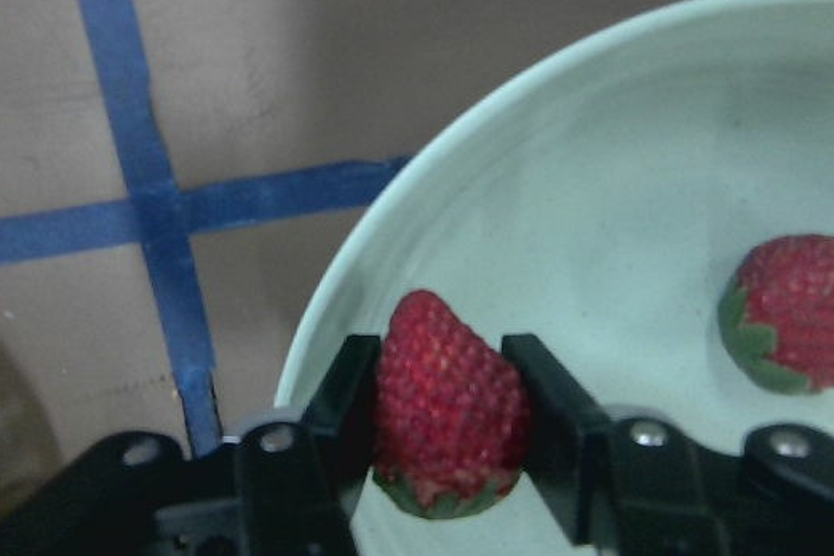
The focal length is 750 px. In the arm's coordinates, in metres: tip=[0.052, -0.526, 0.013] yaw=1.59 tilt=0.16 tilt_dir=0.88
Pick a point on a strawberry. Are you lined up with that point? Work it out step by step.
Strawberry: pixel (452, 401)
Spot straight below the gripper: (444, 372)
Offset right in the picture ≈ -0.004 m
Offset up in the picture ≈ 0.013 m, after correcting for the viewing angle (in raw pixels, the point is below the landing spot)
Picture right, in the arm's axes = (cos(yaw), sin(yaw)) = (cos(1.59), sin(1.59)) = (-0.019, 1.000)
Picture up, in the arm's axes = (-sin(yaw), cos(yaw)) = (-1.000, -0.019)
Move = offset right * picture right + offset up * picture up = -0.004 * (-0.019, 1.000) + 0.013 * (-1.000, -0.019) = (-0.013, -0.004) m
New position = tip + move = (0.052, -0.526) + (-0.013, -0.004) = (0.039, -0.530) m
Length of the move = sqrt((-0.013)^2 + (-0.004)^2) = 0.014 m
Lined up (within 0.02 m)? 0.014 < 0.02, so yes
